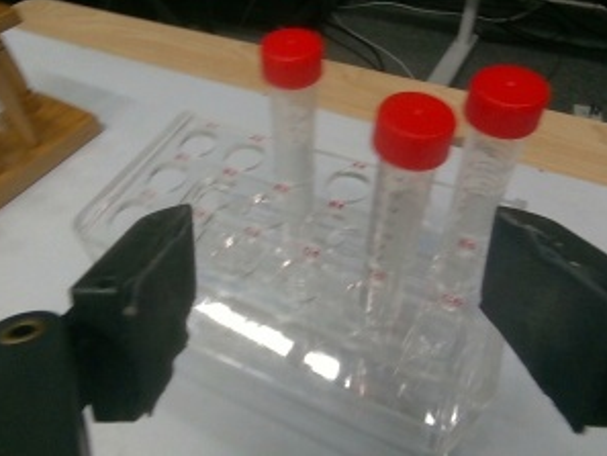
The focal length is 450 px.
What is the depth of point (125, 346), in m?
0.07
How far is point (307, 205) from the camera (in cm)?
17.3
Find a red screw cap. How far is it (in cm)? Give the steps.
Location: (291, 46)
Opposite edges: (292, 29), (292, 88)
Size in pixels = 88 - 29 = 59 px
Real size: about 2.0 cm
Distance = focal length * real size / size in pixels = 450 * 2.0 / 59 = 15.3 cm
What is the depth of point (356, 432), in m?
0.18
